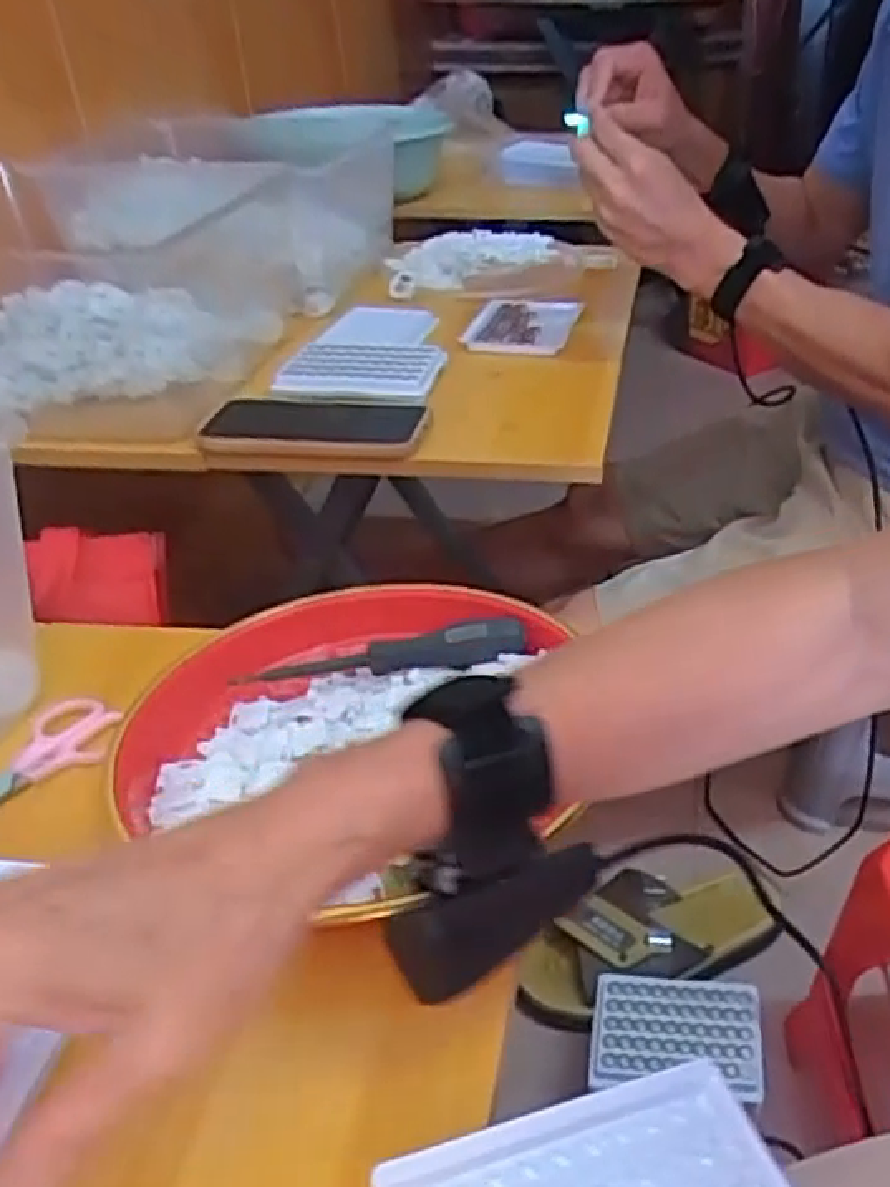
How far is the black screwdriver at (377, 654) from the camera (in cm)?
50.5
